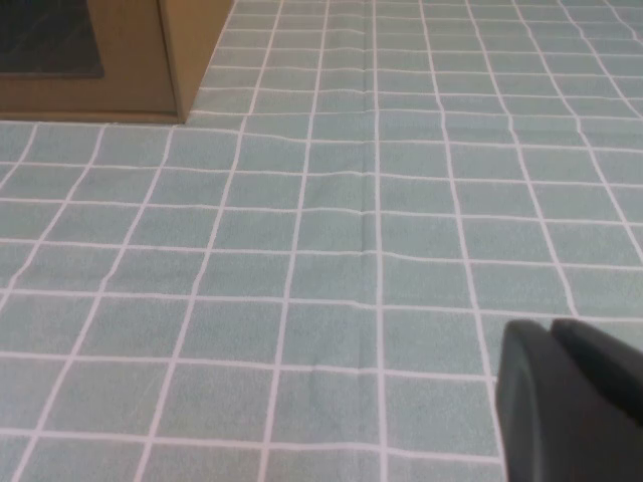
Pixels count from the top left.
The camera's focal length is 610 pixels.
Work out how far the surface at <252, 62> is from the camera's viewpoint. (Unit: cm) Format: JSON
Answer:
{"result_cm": 50.4}
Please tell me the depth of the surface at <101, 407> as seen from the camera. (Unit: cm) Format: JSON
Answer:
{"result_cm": 25.1}
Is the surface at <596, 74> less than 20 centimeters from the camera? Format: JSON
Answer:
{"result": false}
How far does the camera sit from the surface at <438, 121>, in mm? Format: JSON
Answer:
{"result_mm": 429}
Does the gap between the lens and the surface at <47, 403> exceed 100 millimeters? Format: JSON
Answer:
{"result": true}
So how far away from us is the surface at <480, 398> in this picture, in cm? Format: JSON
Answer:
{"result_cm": 25.6}
